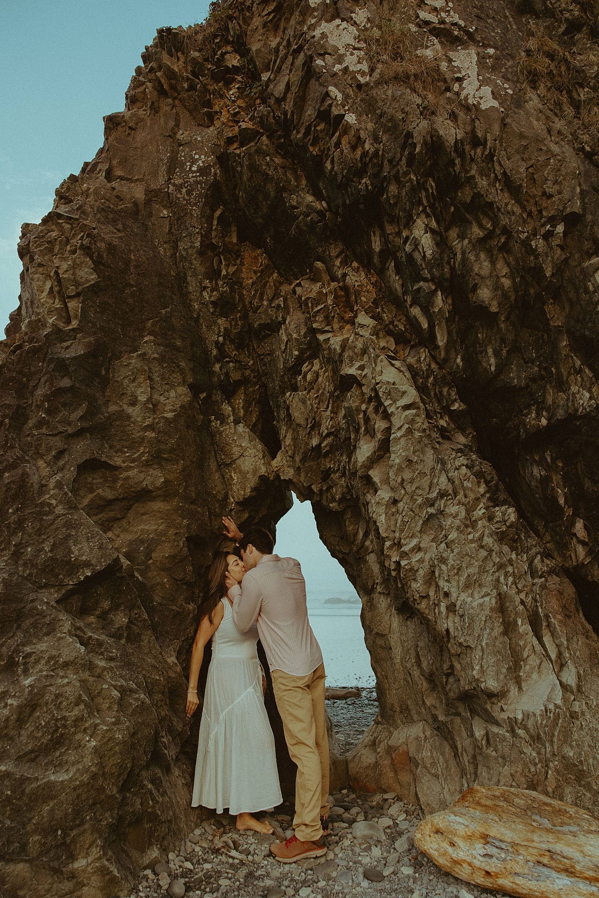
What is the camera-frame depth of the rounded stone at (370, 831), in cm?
561.7
